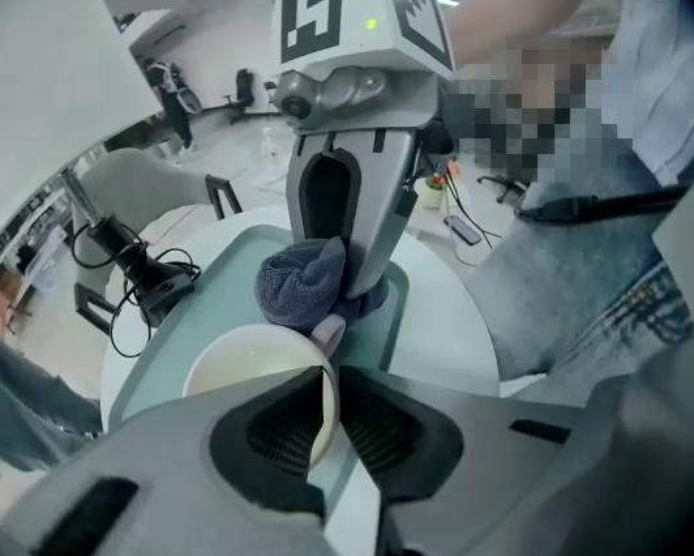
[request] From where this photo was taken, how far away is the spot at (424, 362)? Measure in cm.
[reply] 18.7 centimetres.
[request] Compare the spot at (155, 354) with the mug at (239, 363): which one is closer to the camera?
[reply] The mug at (239, 363).
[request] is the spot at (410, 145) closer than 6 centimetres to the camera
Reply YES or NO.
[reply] NO.
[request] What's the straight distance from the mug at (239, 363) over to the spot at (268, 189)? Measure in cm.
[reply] 85.3 centimetres.
